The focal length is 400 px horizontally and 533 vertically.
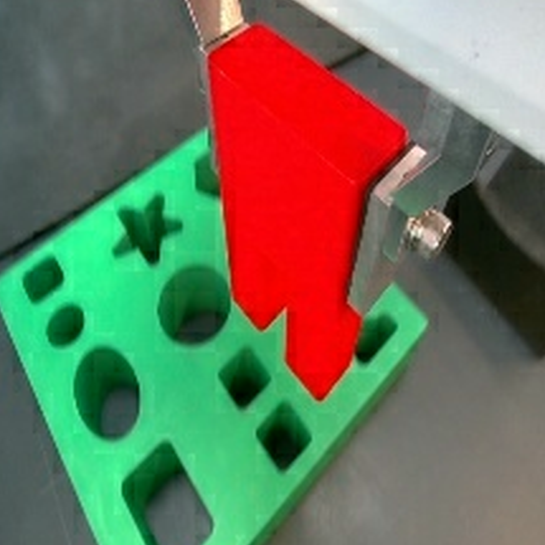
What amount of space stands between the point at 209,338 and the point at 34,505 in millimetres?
153

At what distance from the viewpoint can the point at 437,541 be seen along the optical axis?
0.263 metres

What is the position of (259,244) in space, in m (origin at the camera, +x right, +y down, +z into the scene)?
(-0.005, -0.008, 0.159)

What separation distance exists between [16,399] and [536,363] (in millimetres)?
418

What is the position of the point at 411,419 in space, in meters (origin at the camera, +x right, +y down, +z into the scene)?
(0.107, 0.085, 0.301)

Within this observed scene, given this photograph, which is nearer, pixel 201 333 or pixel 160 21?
pixel 201 333

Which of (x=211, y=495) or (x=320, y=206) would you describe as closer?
(x=320, y=206)

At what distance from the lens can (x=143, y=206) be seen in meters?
0.327

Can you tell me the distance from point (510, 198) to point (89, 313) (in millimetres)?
385

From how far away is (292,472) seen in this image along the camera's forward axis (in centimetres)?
23.5

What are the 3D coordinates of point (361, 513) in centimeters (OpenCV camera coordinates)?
(6.2, 12.6, 27.0)

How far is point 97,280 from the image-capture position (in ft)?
0.967

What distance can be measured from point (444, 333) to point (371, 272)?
248 millimetres

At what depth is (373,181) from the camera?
10.7 cm

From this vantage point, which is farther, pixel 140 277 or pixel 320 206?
pixel 140 277

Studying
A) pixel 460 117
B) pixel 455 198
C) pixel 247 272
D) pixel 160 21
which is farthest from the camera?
pixel 160 21

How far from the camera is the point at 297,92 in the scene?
12.3 centimetres

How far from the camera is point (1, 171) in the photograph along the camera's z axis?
0.355m

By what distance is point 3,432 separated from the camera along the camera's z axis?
293 millimetres

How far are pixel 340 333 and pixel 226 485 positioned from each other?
123mm

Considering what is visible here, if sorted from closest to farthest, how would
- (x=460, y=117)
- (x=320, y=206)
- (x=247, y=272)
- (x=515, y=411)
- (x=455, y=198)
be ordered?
(x=460, y=117)
(x=320, y=206)
(x=247, y=272)
(x=515, y=411)
(x=455, y=198)

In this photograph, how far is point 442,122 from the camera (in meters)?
0.092

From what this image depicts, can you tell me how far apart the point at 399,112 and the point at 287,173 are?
0.381 m
